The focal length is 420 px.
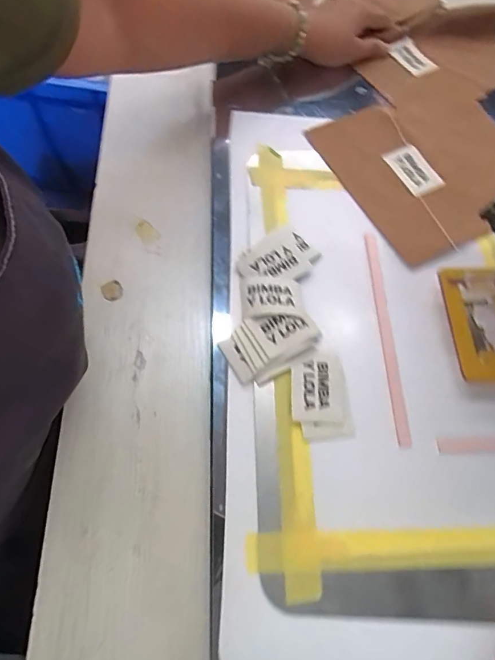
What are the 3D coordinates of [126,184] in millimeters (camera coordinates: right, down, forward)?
(-121, -145, 430)

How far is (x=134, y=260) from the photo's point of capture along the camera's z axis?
1.283ft

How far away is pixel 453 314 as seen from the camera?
1.121 ft

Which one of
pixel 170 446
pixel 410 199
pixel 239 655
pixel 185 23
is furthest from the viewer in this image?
pixel 410 199

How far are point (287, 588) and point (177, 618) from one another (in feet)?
0.249

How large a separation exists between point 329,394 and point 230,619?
0.541ft

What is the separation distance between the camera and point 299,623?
0.256m

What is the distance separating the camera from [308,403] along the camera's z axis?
1.036 ft

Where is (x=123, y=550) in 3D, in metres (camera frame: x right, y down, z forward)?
(-0.085, 0.152, 0.285)

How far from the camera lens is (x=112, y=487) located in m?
0.303

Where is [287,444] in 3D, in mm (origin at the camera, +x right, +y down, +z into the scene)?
(30, 85, 304)

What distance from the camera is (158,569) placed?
0.283 meters

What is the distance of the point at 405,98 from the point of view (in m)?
0.492

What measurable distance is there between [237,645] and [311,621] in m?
0.048

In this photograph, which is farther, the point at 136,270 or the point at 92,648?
the point at 136,270

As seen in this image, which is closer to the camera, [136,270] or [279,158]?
[136,270]

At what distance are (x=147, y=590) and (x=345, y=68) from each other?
1.894ft

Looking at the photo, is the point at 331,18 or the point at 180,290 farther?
the point at 331,18

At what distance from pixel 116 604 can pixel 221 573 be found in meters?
0.073

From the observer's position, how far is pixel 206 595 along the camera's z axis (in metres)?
0.278

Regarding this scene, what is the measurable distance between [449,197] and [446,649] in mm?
396

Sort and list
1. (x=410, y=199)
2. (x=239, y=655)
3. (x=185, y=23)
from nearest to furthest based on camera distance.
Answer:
(x=239, y=655) < (x=185, y=23) < (x=410, y=199)

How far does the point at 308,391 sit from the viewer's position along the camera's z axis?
1.052ft
